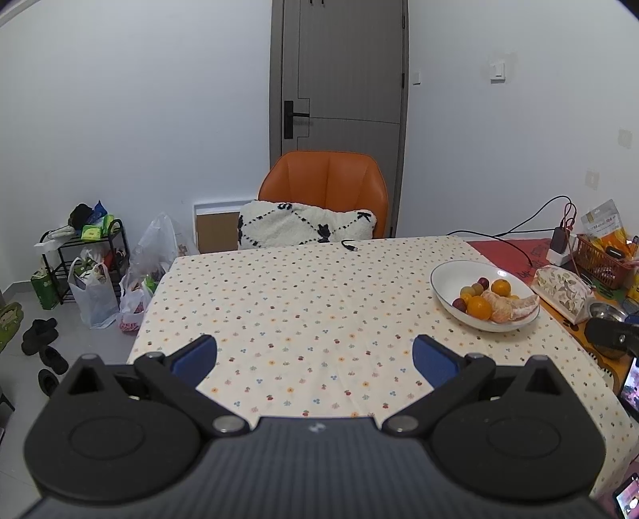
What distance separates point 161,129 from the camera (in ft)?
4.879

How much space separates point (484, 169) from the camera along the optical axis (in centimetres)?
118.1

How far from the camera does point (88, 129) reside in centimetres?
132.4

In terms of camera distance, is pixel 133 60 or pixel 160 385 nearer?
pixel 160 385

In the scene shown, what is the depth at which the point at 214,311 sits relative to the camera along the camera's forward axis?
1.498 feet

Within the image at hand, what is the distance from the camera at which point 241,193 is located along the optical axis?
5.919 ft

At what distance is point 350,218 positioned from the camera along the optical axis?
1028 millimetres

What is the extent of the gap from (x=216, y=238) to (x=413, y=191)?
1.306 m

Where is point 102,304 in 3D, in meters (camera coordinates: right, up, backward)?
(-1.268, -0.228, -1.422)

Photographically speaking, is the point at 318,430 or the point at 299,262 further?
the point at 299,262

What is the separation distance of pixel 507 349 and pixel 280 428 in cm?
44.6

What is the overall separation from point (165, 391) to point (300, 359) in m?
0.316

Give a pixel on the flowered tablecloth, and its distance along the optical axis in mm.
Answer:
(303,295), 505 mm

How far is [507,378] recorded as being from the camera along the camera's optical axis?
77 millimetres

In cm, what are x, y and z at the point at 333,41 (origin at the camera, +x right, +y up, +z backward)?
(10.7, 139.4, -145.0)

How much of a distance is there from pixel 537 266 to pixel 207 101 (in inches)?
70.50

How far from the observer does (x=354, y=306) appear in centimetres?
48.1

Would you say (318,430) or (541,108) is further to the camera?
(541,108)
